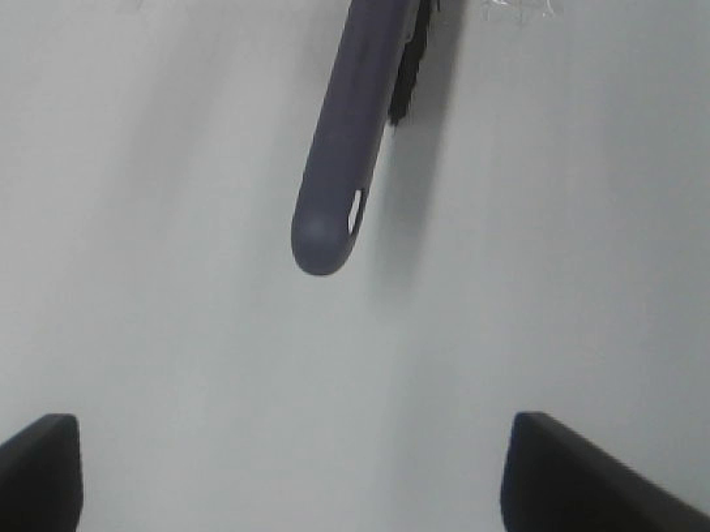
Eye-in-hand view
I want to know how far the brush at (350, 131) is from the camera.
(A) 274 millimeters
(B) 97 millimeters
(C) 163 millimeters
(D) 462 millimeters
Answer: (A) 274 millimeters
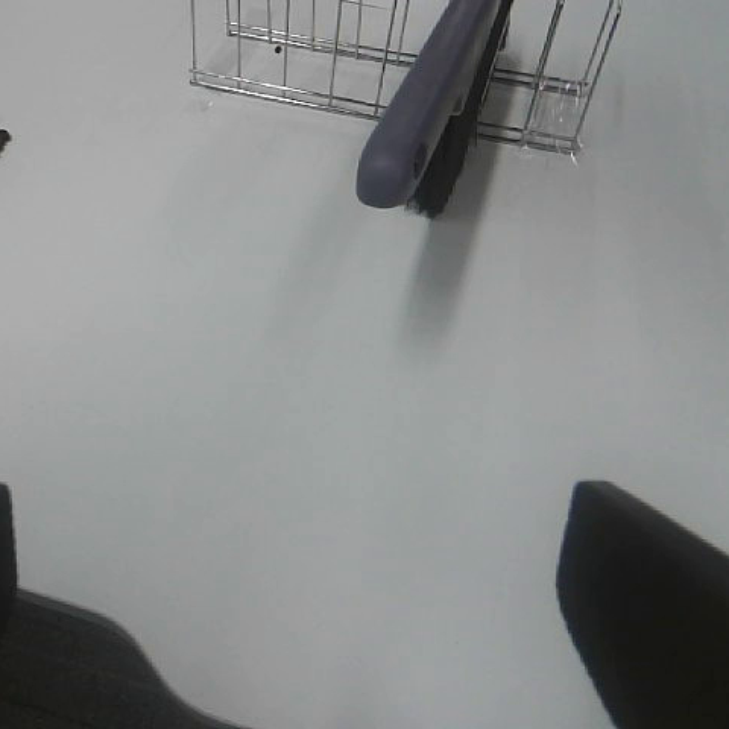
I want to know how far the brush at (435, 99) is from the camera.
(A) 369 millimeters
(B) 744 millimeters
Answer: (A) 369 millimeters
